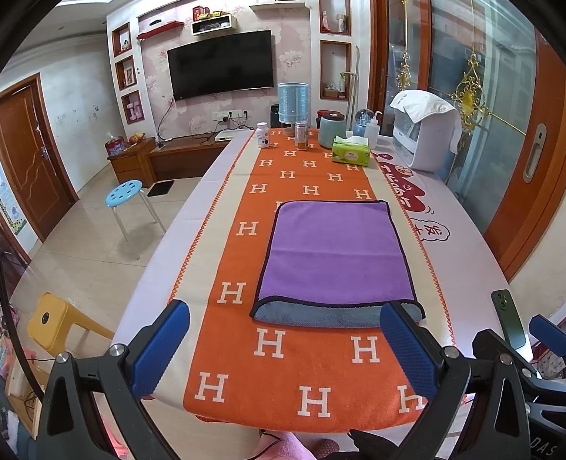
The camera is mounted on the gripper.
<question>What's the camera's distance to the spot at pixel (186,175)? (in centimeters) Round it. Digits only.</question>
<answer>229</answer>
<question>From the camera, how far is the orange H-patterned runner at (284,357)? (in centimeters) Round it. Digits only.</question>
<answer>30</answer>
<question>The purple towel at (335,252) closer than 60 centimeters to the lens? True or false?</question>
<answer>True.</answer>
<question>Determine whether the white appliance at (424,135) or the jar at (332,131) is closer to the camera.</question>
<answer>white appliance</answer>
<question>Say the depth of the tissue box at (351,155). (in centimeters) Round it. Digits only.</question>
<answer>74</answer>
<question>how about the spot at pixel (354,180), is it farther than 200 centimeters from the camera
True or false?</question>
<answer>False.</answer>
